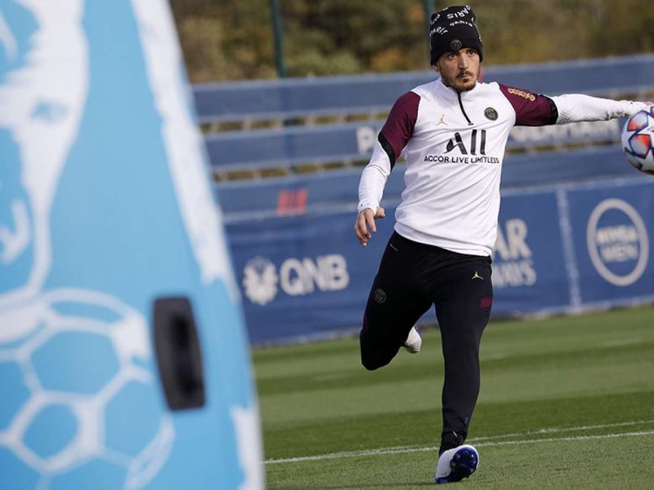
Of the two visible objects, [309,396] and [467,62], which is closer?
[467,62]

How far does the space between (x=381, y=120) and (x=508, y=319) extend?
7415 millimetres

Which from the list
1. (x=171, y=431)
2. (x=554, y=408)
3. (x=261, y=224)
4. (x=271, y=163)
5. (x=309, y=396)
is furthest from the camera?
(x=271, y=163)

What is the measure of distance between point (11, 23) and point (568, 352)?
933 inches

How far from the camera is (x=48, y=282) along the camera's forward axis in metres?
5.28

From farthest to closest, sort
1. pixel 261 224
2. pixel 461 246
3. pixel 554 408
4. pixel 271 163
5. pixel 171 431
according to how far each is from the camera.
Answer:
1. pixel 271 163
2. pixel 261 224
3. pixel 554 408
4. pixel 461 246
5. pixel 171 431

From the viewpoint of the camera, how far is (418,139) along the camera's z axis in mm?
13535

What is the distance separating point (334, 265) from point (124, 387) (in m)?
33.4

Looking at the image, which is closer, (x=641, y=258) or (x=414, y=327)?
(x=414, y=327)

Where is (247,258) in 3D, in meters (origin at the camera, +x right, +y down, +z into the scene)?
(-0.98, 0.17, 37.86)

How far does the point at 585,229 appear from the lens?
4128cm

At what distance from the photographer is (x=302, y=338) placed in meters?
38.1

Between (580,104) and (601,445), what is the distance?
1.87m

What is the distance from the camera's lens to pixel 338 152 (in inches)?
1838

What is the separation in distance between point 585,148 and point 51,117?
45655 millimetres

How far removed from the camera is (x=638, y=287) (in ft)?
137

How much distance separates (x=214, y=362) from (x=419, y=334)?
31.5 feet

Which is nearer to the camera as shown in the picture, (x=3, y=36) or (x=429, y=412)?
(x=3, y=36)

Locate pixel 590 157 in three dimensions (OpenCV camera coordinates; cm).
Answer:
(432, -143, 4995)

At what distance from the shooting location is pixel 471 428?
1835cm

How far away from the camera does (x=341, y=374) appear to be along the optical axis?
94.3 ft

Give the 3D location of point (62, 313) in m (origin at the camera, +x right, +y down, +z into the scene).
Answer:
(-0.46, 0.12, 5.27)

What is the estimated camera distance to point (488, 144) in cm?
1357
